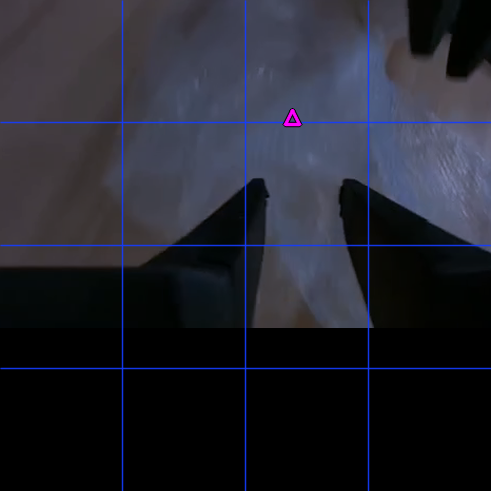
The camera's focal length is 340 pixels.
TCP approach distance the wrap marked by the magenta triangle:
22.7 cm
